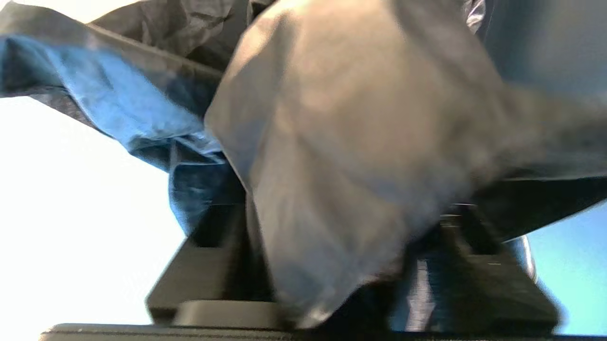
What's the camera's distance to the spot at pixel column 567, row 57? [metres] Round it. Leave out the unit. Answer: 0.28
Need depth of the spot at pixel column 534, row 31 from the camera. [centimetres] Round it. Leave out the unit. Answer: 29
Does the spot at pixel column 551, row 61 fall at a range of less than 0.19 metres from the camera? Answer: No.
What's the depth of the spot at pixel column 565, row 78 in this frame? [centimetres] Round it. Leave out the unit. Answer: 28
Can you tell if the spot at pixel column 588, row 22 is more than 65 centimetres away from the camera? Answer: No.
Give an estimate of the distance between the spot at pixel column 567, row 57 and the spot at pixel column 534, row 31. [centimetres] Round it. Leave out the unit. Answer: 4
